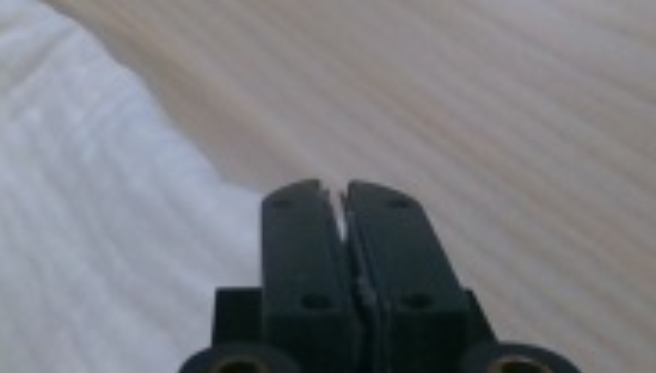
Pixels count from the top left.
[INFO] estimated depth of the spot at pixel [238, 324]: 8.3cm.
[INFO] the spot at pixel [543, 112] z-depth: 17.8cm.
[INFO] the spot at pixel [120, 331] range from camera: 14.7cm.
